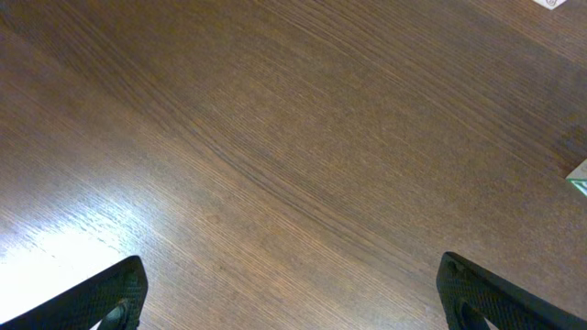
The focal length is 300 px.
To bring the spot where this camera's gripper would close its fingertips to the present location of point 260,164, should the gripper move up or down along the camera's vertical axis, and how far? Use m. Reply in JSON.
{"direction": "up", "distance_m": 0.035}

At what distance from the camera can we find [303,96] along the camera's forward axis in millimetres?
312

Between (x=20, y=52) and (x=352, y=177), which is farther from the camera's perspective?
(x=20, y=52)

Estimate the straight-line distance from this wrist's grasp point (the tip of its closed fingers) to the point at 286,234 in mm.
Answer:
221

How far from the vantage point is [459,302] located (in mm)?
83

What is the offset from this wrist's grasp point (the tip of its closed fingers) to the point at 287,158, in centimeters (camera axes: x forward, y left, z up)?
(21.8, 0.6, 4.1)

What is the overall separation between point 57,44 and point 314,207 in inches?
13.81

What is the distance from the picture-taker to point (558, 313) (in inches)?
2.50

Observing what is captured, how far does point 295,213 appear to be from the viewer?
312mm

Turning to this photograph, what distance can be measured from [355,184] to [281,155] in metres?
0.083

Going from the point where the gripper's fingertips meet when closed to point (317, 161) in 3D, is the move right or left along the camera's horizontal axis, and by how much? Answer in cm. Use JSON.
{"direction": "right", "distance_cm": 2.5}

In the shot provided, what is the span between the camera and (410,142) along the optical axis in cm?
30.0

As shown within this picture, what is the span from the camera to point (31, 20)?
13.65 inches

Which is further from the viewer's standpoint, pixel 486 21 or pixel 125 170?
pixel 125 170

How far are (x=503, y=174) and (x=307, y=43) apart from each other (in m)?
0.236

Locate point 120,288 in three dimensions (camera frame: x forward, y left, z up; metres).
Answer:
(0.082, 0.048, -0.034)

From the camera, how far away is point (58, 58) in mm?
342

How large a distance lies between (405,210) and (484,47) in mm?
180

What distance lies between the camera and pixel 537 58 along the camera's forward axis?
11.31 inches

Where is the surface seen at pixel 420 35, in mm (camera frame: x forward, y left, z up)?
(300, -128, 132)

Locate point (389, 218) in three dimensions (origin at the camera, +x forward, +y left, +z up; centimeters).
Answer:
(30.1, -9.6, -5.4)

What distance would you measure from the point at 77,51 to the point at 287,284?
1.163 ft

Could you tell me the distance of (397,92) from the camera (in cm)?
30.2

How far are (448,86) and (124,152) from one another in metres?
0.353
